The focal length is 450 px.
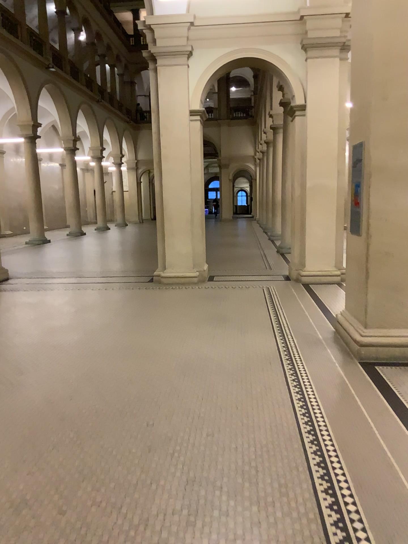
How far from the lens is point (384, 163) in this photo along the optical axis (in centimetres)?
405

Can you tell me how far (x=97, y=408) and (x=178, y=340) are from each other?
5.32ft

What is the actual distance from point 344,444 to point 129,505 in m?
1.38

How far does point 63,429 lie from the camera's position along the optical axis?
3.12 meters

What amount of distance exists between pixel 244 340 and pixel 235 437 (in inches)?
77.7

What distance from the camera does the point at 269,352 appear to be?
4.53 metres

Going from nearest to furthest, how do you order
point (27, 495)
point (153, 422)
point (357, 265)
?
point (27, 495), point (153, 422), point (357, 265)

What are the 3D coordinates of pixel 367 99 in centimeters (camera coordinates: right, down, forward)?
(156, -158, 429)

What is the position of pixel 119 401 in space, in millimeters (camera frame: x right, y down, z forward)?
(-659, 1062, 3535)

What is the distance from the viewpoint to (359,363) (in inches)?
165

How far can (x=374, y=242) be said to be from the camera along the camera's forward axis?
424 cm

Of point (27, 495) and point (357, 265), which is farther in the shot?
point (357, 265)

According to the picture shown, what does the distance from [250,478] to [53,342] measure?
303 centimetres

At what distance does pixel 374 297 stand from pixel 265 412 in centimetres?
172

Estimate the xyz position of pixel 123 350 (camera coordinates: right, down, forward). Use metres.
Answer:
(-0.82, 0.87, 4.64)

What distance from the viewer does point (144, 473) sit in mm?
2604

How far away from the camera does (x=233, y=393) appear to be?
3.66 metres

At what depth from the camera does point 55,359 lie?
4426mm

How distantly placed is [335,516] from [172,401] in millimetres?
1596

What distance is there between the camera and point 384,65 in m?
4.02

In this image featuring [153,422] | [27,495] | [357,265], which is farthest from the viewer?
[357,265]
